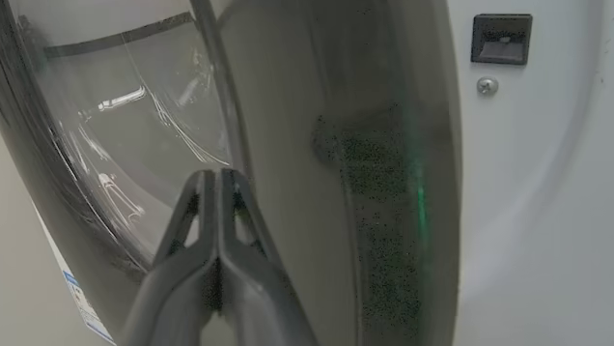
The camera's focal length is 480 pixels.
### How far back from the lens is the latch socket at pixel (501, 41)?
22.9 cm, roughly.

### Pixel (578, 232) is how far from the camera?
Maybe 24.5 cm.

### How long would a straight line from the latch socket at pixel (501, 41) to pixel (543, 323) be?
Looks like 14.8 cm.

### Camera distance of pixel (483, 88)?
24.3 cm or so.

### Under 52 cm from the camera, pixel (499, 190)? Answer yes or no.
yes

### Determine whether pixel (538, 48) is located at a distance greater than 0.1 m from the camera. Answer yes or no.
yes

